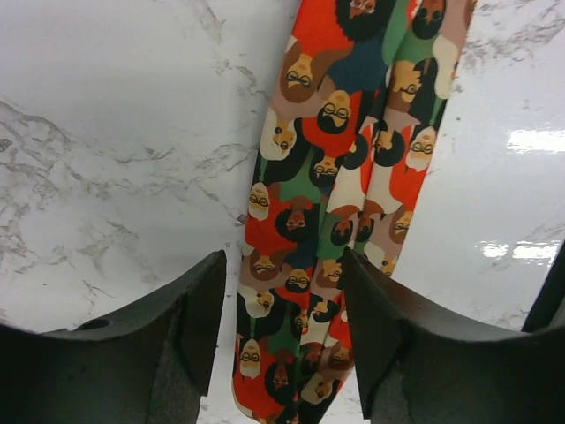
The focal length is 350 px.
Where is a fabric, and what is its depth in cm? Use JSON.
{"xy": [359, 97], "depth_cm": 11.9}
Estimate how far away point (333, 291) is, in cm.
16.8
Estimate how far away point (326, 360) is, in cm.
18.4
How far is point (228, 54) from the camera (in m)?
0.126
